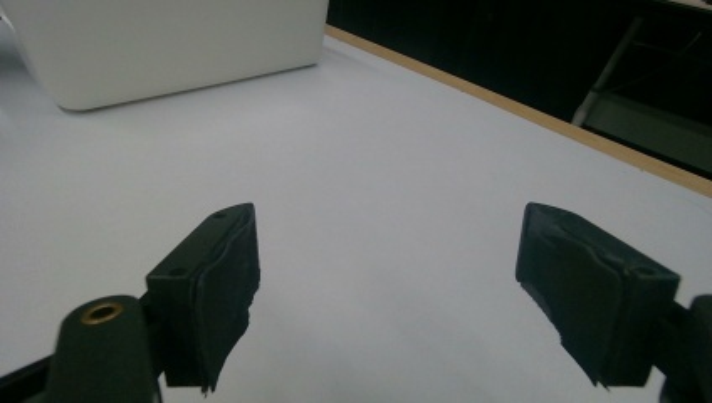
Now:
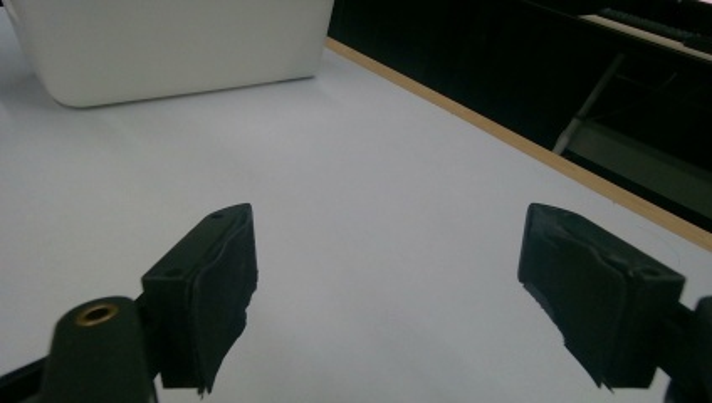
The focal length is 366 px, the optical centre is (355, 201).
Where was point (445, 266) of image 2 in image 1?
[464, 246]
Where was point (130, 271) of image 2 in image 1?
[134, 270]
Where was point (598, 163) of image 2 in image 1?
[619, 136]
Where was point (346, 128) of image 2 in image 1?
[352, 113]
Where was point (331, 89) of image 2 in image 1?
[335, 76]
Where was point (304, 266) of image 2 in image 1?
[315, 254]
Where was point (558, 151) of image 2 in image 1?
[577, 124]
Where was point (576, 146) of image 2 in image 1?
[595, 119]
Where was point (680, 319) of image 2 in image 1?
on the gripper
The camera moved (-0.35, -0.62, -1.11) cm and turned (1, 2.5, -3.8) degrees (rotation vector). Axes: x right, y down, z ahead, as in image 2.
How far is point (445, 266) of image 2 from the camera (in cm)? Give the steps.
Match in image 1: (464, 246)
Lens distortion: small
Without the rotation = (464, 246) rotated by (-1, -2.5, 3.8) degrees = (444, 258)
Parallax in y = 258 - 266 = -8 px, too small to triangulate
Depth by eye ≈ 24.3 cm
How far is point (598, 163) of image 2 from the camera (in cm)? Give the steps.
Match in image 1: (619, 136)
Lens distortion: small
Without the rotation = (619, 136) rotated by (-1, -2.5, 3.8) degrees = (598, 161)
Parallax in y = 161 - 163 = -2 px, too small to triangulate
Depth by eye ≈ 154.6 cm
